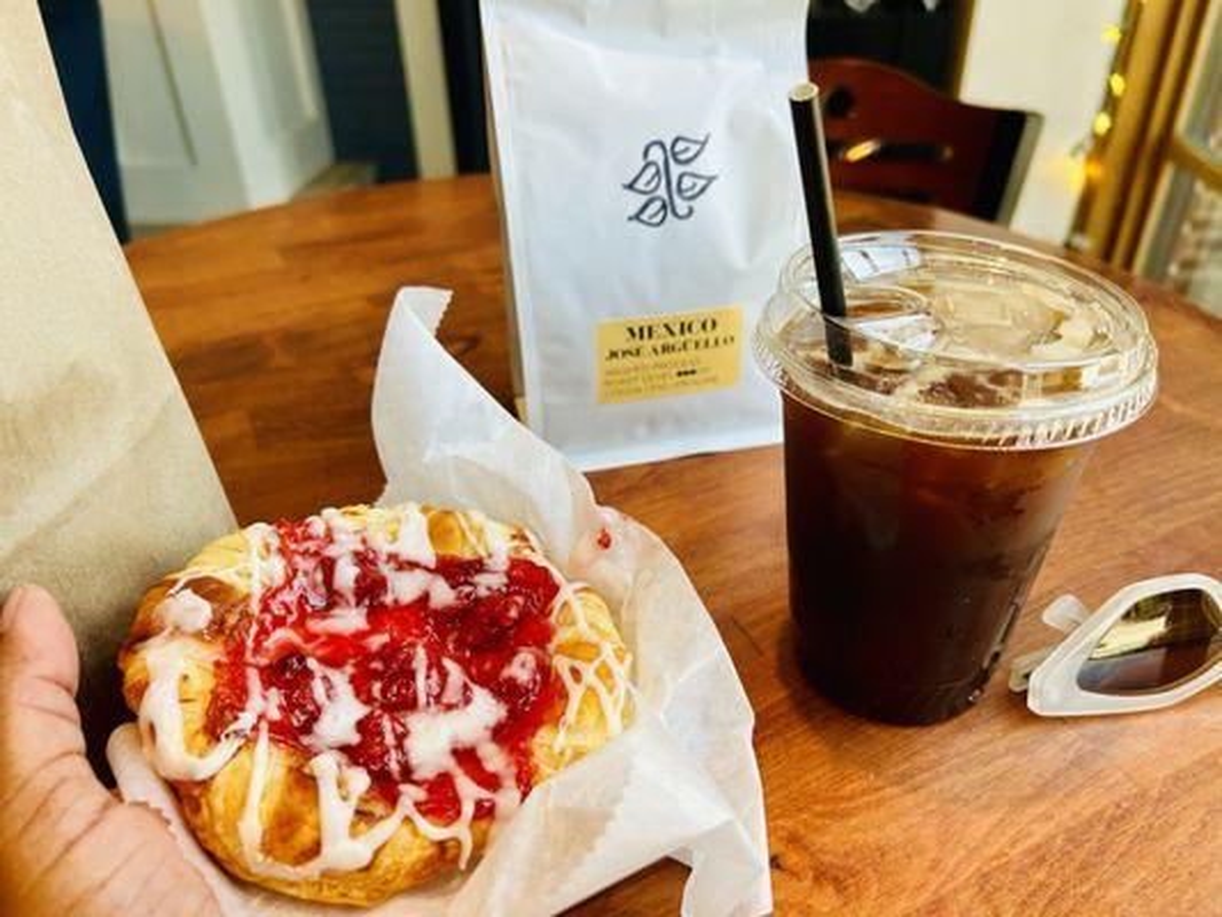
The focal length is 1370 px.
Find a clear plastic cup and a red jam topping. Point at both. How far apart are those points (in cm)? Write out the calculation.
Clear plastic cup: at (938, 452), depth ≈ 32.0 cm
Red jam topping: at (397, 661), depth ≈ 34.6 cm
Difference across the image ≈ 14.0 cm
Depth difference = 34.6 - 32.0 = 2.6 cm
Total distance = sqrt(difference across the image^2 + depth difference^2) = sqrt(14.0^2 + 2.6^2) = 14.2 cm
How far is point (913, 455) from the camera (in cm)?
32.3
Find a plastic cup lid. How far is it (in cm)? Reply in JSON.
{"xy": [961, 342], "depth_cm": 34.3}
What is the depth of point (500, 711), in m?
0.341
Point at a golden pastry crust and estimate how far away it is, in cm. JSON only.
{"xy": [290, 762], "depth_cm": 32.4}
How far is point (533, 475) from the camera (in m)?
0.395
